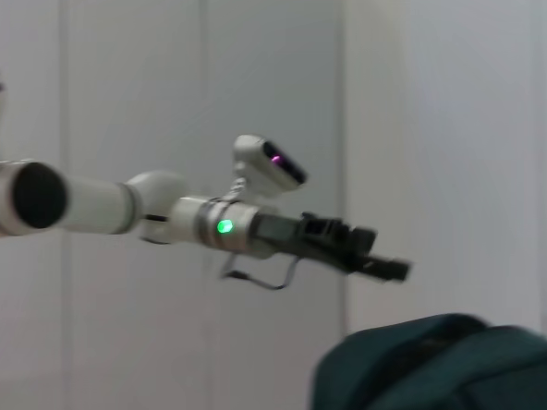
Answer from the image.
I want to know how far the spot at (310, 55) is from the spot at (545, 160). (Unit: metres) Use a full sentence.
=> The spot at (310, 55) and the spot at (545, 160) sit about 0.89 m from each other.
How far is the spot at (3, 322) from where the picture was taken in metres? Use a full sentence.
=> Relative to the camera, the spot at (3, 322) sits at a depth of 1.43 m.
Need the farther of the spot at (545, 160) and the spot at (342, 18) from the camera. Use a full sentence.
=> Between the spot at (545, 160) and the spot at (342, 18), the one lying at greater depth is the spot at (342, 18).
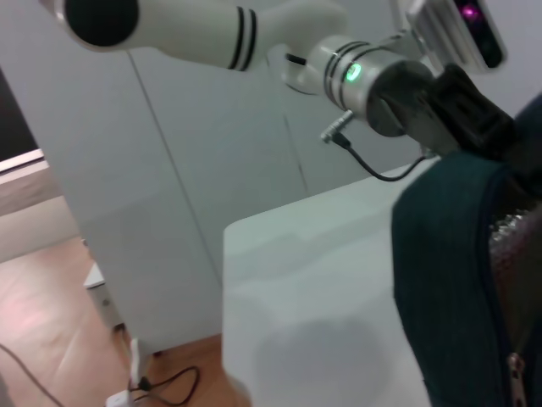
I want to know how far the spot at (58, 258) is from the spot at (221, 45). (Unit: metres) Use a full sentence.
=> The spot at (58, 258) and the spot at (221, 45) sit about 3.48 m from each other.
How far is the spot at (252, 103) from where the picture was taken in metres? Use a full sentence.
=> Relative to the camera, the spot at (252, 103) sits at a depth of 1.46 m.
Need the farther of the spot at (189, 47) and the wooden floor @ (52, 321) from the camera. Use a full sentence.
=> Between the spot at (189, 47) and the wooden floor @ (52, 321), the one lying at greater depth is the wooden floor @ (52, 321).
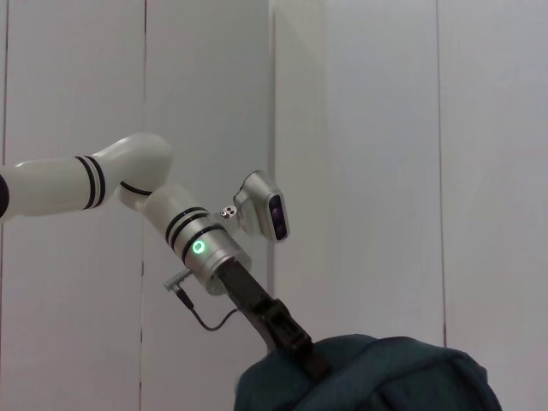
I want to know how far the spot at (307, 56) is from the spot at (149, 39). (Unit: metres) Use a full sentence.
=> The spot at (307, 56) and the spot at (149, 39) sit about 0.51 m from each other.
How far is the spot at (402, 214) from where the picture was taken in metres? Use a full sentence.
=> Relative to the camera, the spot at (402, 214) sits at a depth of 0.80 m.
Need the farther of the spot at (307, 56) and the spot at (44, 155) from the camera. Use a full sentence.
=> Between the spot at (307, 56) and the spot at (44, 155), the one lying at greater depth is the spot at (44, 155).
